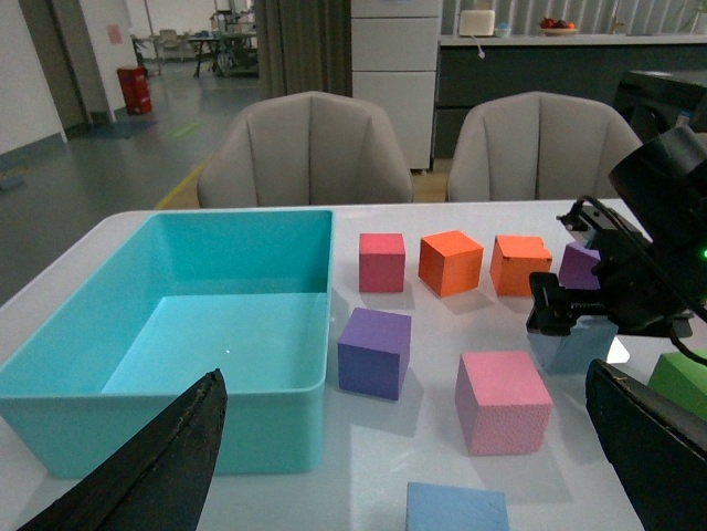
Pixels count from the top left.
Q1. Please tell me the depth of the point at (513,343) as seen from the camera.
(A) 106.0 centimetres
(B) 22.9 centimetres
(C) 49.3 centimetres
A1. C

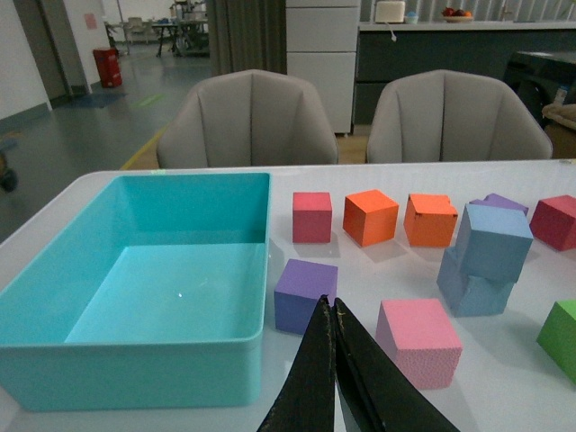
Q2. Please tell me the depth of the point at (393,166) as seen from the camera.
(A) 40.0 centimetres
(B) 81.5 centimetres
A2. B

